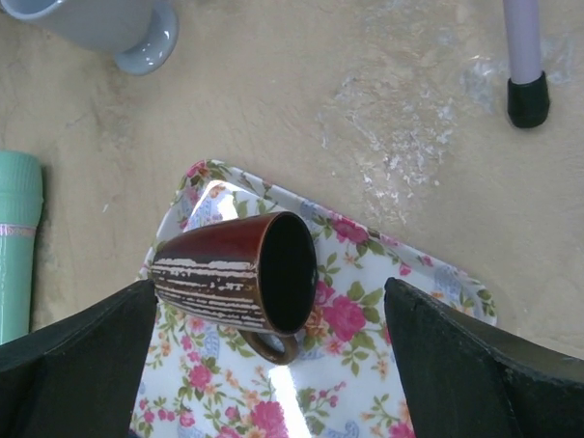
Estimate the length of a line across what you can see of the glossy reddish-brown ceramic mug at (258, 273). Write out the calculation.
Real span ≈ 8.5 cm
Edges: (185, 232), (312, 304)
Span in pixels = √((312 − 185)² + (304 − 232)²) = 146 px
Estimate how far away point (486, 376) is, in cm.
7.9
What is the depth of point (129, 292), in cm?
12.4
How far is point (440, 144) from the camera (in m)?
0.246
